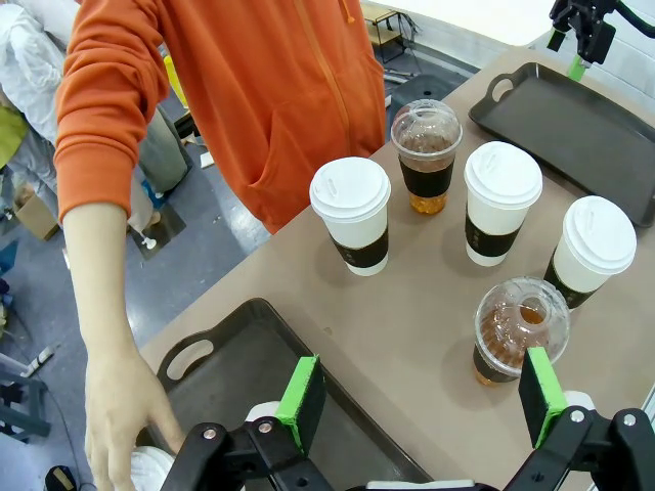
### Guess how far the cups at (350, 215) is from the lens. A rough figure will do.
Roughly 15 in.

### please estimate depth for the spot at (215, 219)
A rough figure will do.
Roughly 74 in.

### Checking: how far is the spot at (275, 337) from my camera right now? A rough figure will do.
Roughly 20 in.

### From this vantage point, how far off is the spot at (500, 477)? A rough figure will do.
Roughly 14 in.

